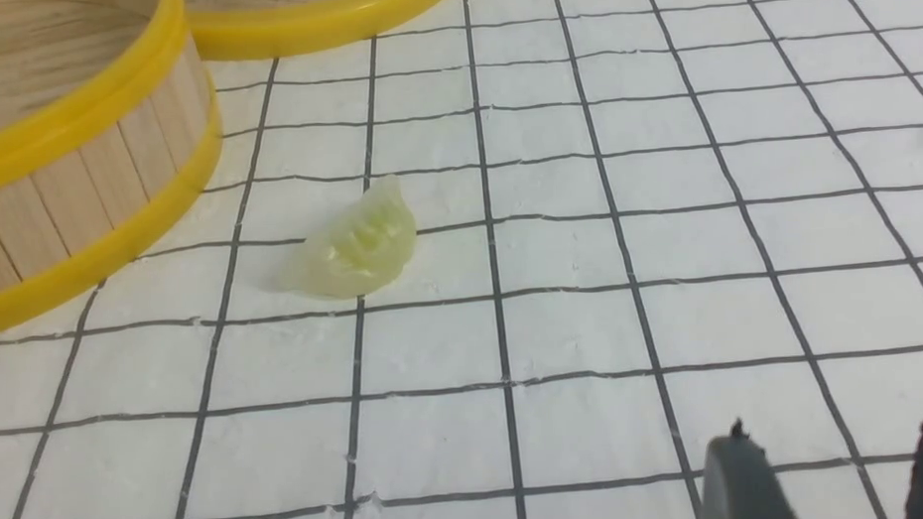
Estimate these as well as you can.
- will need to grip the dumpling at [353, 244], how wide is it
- 4.9 centimeters
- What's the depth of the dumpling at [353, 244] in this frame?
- Roughly 31.8 centimeters from the viewpoint.
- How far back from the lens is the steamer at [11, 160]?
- I'd say 29.2 centimeters.
